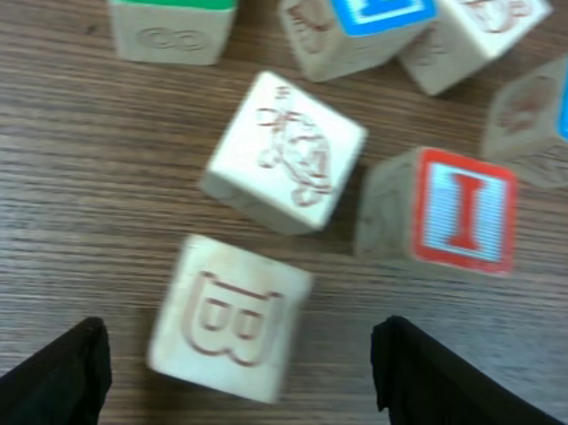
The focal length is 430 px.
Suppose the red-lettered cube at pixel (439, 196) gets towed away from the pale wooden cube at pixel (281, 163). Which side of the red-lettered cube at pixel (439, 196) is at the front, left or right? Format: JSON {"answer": "right"}
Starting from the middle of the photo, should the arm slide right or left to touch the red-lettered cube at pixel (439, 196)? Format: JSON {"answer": "right"}
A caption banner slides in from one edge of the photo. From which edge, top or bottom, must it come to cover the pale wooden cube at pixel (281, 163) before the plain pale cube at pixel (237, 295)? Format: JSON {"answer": "top"}
